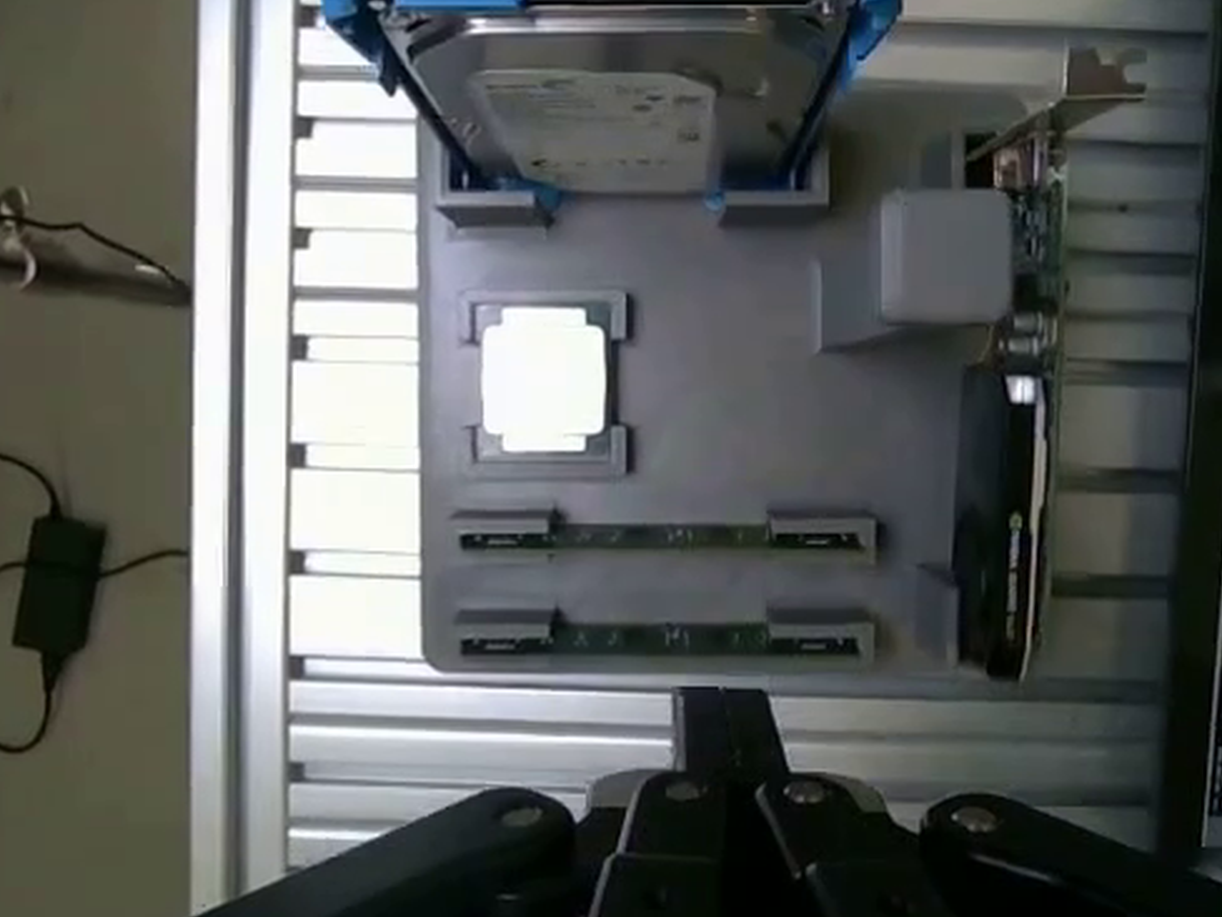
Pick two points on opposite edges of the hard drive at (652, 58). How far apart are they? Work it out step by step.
True size: about 11.3 cm
Opposite edges: (355, 46), (856, 67)
Size in pixels = sqrt((856 - 355)^2 + (67 - 46)^2) = 501 px
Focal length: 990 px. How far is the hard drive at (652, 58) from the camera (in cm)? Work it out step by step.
Distance from the camera = focal length * true size / size in pixels = 990 * 11.3 / 501 = 22.3 cm
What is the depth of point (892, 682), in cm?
36.0
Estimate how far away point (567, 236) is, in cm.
34.9
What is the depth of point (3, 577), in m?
1.217
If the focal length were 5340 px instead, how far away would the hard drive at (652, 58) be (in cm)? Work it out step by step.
Distance from the camera = focal length * true size / size in pixels = 5340 * 11.3 / 501 = 120.4 cm
